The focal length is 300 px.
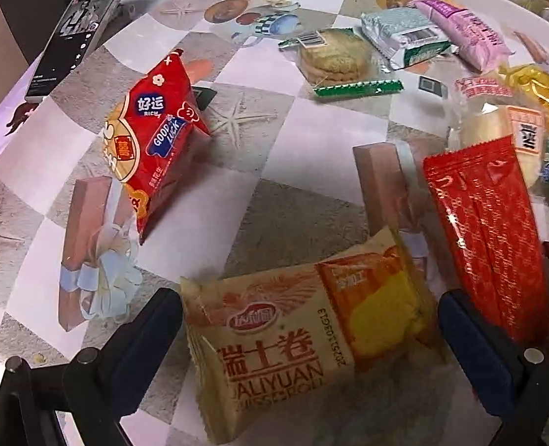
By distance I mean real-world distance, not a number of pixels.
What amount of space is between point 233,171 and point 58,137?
0.436 ft

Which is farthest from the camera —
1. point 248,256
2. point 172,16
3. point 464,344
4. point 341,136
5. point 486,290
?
point 172,16

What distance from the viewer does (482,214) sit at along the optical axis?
0.108 m

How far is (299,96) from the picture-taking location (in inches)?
7.33

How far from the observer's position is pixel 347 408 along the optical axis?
0.113 metres

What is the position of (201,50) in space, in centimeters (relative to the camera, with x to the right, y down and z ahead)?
(-6.4, -13.9, 21.5)

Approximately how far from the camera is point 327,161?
163mm

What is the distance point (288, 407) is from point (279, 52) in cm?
23.1

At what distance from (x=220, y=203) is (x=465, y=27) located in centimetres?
24.7

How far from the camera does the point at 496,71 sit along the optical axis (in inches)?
7.00

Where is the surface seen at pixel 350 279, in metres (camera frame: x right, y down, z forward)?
(0.027, 0.020, 0.104)

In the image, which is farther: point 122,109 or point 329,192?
point 329,192

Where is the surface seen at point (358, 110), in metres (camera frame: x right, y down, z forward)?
(0.053, -0.072, 0.179)

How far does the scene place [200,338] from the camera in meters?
0.099

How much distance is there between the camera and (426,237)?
0.142 m

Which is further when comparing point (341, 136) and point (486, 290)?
point (341, 136)

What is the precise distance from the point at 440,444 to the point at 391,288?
0.089m

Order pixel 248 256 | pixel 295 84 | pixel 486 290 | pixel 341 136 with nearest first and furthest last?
pixel 486 290 → pixel 248 256 → pixel 341 136 → pixel 295 84

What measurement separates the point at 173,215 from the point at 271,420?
112mm

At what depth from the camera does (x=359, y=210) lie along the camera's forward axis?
151 mm

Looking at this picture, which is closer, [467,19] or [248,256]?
[248,256]

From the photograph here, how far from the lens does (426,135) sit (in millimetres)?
170

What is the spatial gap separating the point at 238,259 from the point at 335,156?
77 millimetres
